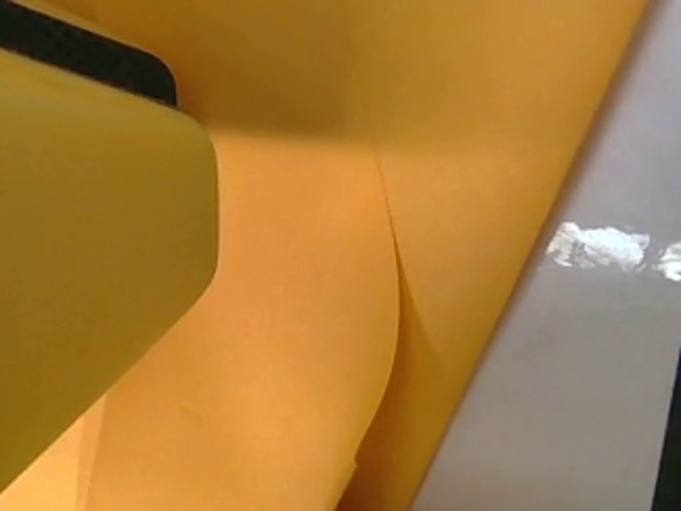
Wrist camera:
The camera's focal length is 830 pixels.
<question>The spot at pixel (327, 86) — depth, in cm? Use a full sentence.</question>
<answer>Seen from the camera, the spot at pixel (327, 86) lies at a depth of 8.9 cm.</answer>
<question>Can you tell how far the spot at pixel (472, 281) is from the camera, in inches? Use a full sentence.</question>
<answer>In camera coordinates, the spot at pixel (472, 281) has a depth of 3.3 in.</answer>
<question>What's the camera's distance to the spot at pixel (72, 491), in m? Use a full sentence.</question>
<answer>The spot at pixel (72, 491) appears at a camera distance of 0.115 m.</answer>
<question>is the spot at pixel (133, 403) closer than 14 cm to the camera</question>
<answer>yep</answer>
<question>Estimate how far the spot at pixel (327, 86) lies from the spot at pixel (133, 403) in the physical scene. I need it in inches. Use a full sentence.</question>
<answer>A straight line from the spot at pixel (133, 403) to the spot at pixel (327, 86) would be 1.9 in long.</answer>
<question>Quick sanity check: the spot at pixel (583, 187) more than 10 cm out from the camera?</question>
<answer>nope</answer>
